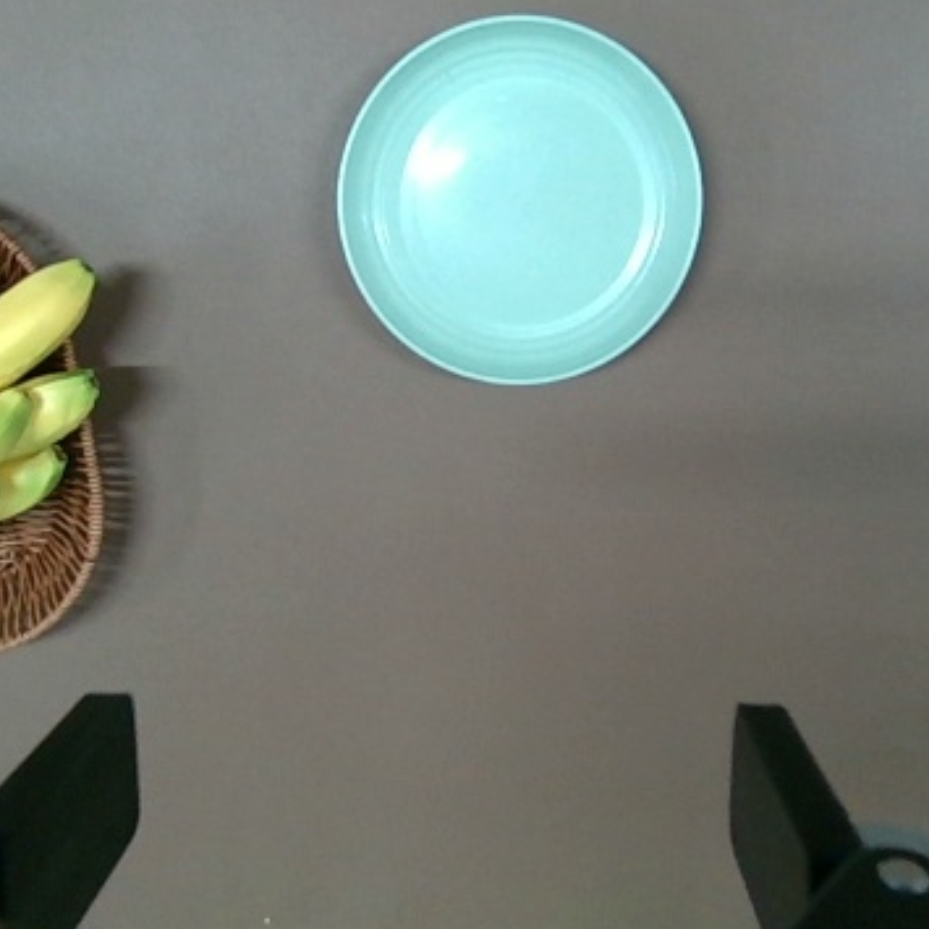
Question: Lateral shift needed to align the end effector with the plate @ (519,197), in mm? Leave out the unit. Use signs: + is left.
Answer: -20

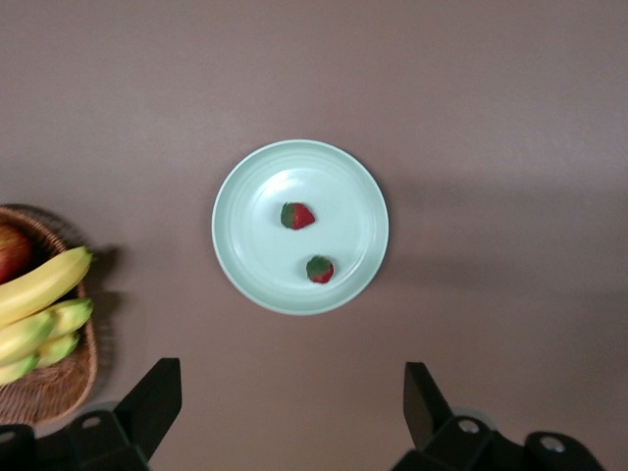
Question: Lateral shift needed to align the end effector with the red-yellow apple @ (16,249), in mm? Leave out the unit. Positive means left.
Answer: 321

